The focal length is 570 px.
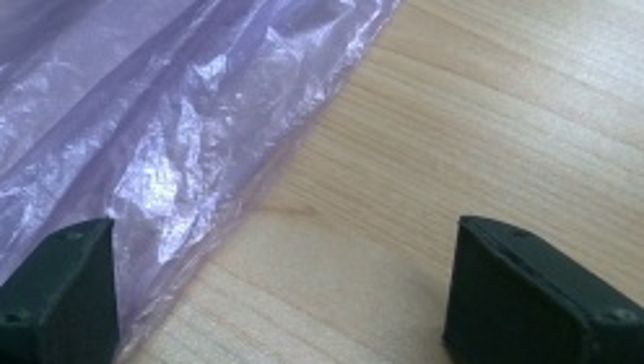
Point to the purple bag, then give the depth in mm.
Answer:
(11, 146), 120 mm

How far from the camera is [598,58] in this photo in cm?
15.2

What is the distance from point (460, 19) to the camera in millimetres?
157

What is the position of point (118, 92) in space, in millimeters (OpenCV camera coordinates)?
(-49, -22, 131)

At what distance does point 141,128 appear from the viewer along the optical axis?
12.6 cm

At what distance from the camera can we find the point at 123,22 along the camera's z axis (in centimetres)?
14.5

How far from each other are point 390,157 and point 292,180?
2.3 centimetres

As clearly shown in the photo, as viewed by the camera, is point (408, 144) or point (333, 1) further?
point (333, 1)

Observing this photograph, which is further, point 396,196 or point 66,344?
point 396,196

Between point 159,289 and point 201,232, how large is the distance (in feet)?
0.048

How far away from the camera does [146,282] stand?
106mm

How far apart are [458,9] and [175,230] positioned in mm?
97

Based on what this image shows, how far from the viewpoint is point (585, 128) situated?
139mm

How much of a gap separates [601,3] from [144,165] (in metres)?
0.127

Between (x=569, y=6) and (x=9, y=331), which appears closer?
(x=9, y=331)

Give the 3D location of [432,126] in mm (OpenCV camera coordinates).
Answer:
(24, -12, 135)

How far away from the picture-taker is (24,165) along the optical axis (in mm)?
118

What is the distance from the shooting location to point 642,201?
128mm
